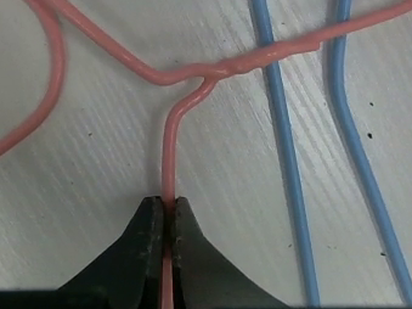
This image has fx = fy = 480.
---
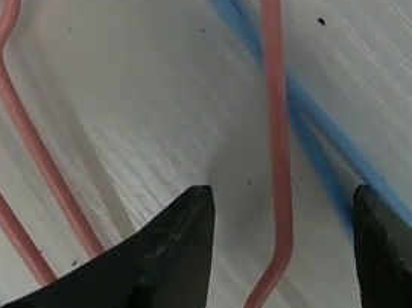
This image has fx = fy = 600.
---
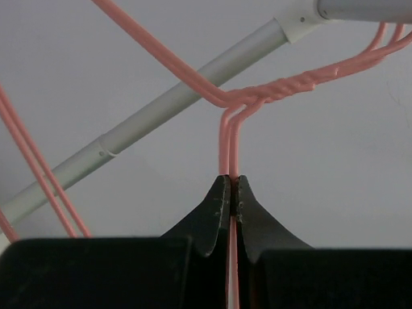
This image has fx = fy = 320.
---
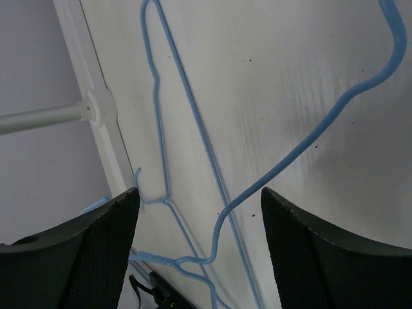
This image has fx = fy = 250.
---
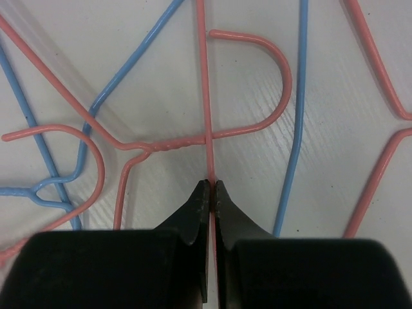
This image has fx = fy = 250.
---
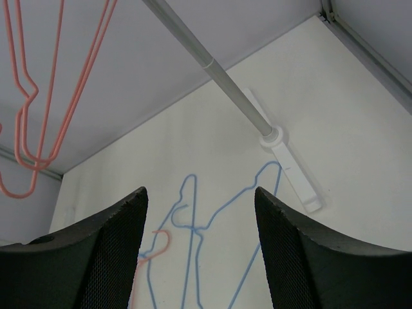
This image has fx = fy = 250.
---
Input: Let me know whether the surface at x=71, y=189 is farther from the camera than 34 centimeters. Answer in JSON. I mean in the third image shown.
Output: {"result": true}
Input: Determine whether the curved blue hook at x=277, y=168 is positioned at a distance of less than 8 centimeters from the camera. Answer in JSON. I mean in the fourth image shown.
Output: {"result": false}
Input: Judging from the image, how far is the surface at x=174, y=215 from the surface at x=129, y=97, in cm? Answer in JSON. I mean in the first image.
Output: {"result_cm": 3.9}
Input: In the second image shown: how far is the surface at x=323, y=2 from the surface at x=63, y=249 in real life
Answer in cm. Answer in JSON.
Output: {"result_cm": 9.8}
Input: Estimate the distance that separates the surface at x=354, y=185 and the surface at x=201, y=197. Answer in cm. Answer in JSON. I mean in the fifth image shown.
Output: {"result_cm": 9.7}
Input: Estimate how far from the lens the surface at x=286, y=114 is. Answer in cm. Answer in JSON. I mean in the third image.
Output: {"result_cm": 58.9}
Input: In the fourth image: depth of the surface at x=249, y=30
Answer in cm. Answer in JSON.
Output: {"result_cm": 15.9}
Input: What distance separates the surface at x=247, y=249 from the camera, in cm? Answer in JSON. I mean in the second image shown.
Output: {"result_cm": 16.0}
